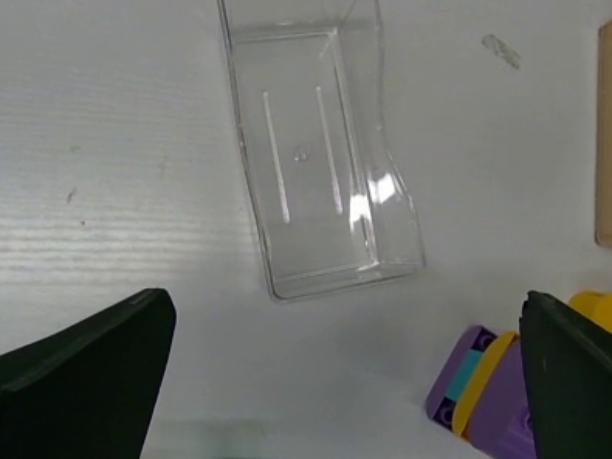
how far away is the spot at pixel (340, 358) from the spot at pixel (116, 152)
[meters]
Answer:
0.171 m
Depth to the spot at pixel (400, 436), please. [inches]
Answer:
14.1 in
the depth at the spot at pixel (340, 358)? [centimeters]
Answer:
35.6 cm
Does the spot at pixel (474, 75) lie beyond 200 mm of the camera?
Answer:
yes
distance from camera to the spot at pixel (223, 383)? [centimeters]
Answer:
34.4 cm
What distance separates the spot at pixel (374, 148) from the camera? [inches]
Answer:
14.6 in
